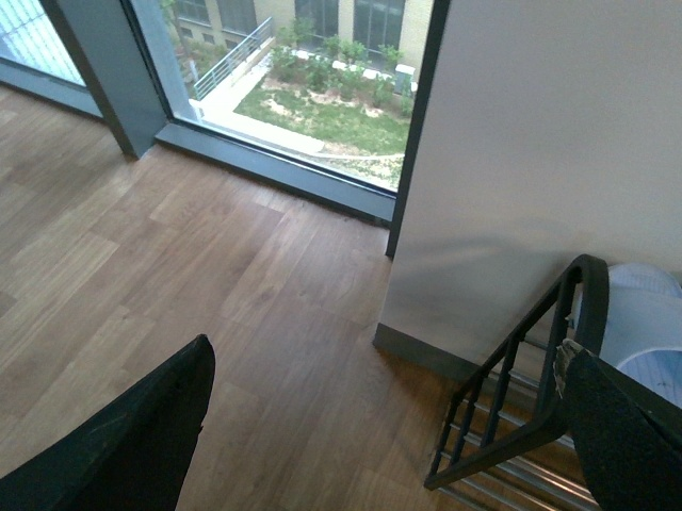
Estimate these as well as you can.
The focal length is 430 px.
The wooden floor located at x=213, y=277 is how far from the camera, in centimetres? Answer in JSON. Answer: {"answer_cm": 98.3}
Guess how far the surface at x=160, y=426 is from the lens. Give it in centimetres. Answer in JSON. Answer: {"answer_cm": 7.6}
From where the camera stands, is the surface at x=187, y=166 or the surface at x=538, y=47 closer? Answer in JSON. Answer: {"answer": "surface at x=538, y=47"}
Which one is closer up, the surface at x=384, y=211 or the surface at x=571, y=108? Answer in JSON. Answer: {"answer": "surface at x=571, y=108"}
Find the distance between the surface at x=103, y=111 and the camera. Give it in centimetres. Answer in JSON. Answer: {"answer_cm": 106.0}
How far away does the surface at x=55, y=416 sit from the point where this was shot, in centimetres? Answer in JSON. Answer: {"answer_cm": 81.0}
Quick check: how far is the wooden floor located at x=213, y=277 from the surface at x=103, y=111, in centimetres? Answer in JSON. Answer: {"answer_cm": 51.9}
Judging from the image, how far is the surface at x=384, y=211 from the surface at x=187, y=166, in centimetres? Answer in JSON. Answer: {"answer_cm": 56.3}
